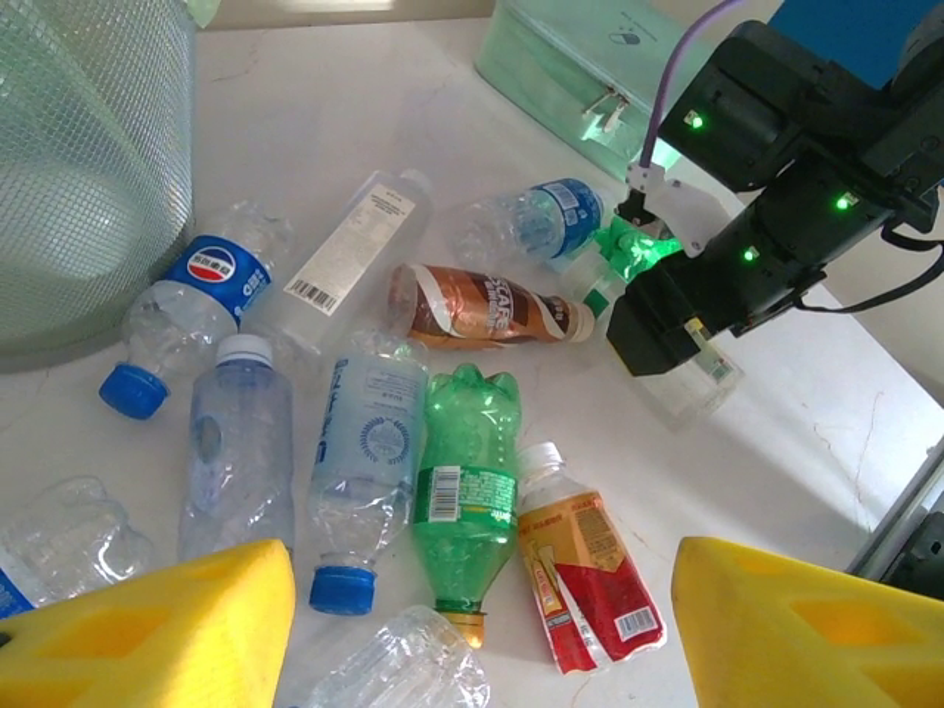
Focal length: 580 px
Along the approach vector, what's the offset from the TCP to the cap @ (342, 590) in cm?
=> about 14.0 cm
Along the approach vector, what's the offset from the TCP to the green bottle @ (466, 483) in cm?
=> about 19.1 cm
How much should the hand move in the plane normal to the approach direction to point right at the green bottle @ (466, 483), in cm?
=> left 0.6 cm / down 13.3 cm
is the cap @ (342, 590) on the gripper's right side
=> no
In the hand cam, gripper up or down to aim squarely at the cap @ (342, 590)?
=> down
